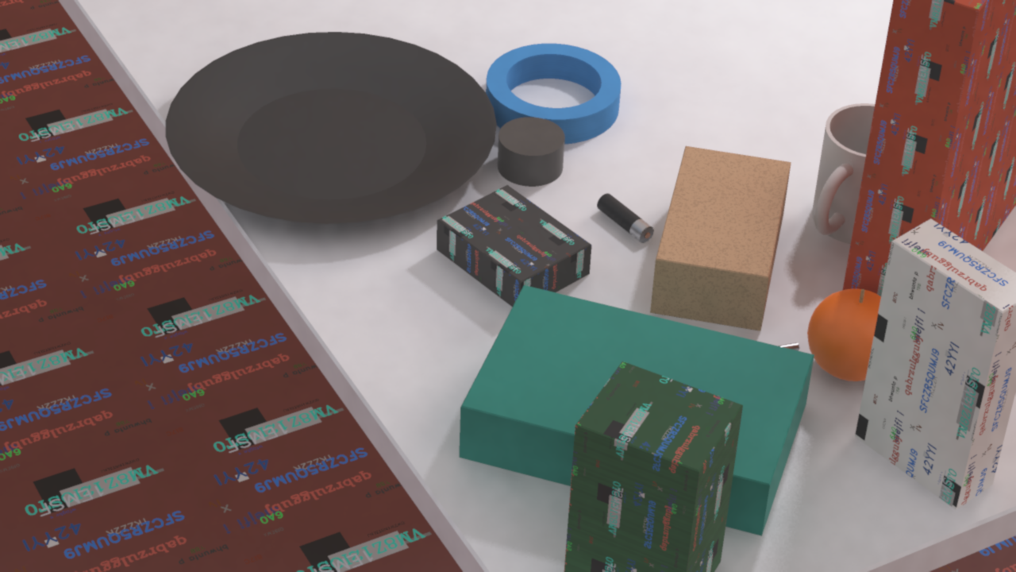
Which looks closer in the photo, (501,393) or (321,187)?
(501,393)

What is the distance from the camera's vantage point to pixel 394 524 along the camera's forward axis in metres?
2.310

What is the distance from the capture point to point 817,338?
1.482m

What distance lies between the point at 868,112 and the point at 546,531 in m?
0.447

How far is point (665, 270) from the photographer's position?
1526mm

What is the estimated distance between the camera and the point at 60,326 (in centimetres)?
253.7

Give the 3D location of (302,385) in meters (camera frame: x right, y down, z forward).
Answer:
(-0.233, 0.113, 2.473)

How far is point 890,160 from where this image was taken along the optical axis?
4.745 feet

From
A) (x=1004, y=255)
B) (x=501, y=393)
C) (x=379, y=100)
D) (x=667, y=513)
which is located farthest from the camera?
(x=379, y=100)

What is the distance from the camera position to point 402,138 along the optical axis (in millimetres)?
1699

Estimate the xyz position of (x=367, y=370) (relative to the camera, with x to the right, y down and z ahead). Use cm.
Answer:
(-9.6, 5.8, 149.6)

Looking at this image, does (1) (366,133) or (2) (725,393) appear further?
(1) (366,133)

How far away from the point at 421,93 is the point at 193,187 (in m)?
0.197

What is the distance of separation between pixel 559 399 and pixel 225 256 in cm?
129.6

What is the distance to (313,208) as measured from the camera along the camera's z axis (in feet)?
5.301

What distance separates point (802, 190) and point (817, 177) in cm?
4.7

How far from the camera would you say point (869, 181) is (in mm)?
1465
